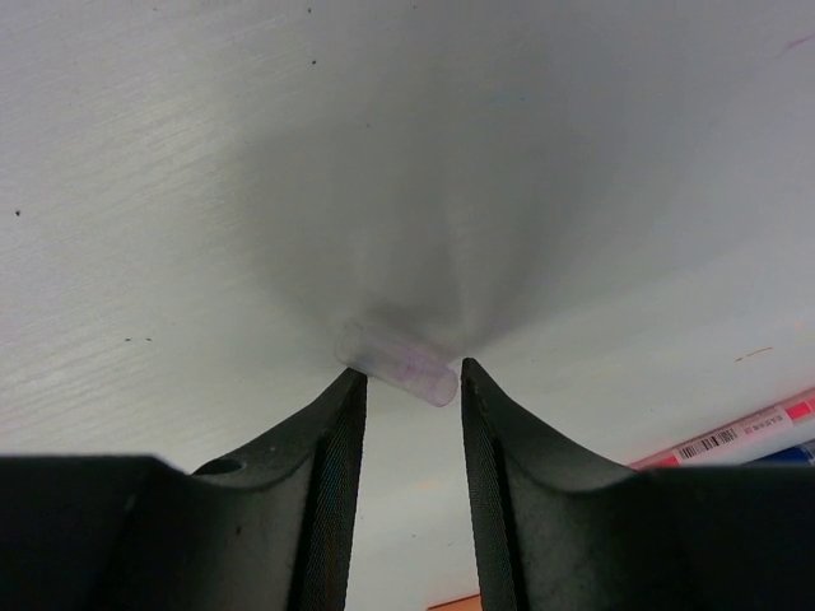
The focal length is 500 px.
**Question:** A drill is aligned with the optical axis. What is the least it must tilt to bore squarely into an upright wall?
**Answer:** 46 degrees

